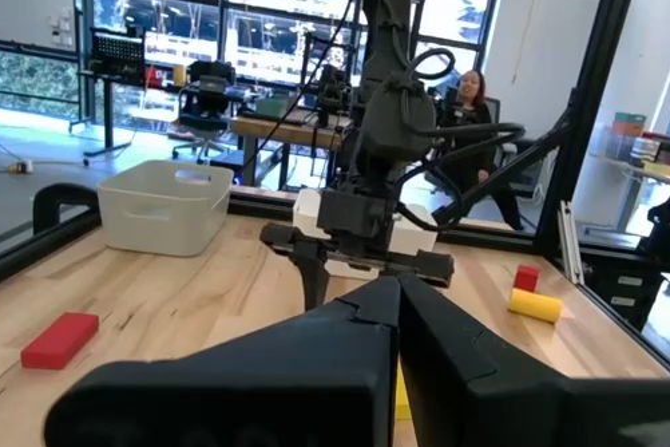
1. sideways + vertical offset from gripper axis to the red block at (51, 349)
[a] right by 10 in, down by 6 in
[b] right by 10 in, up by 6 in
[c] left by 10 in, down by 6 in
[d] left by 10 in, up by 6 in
c
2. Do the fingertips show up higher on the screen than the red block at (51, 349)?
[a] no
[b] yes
b
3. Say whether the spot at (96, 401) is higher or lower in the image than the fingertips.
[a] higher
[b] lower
b
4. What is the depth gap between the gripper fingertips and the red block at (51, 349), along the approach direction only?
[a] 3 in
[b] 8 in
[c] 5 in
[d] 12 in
b
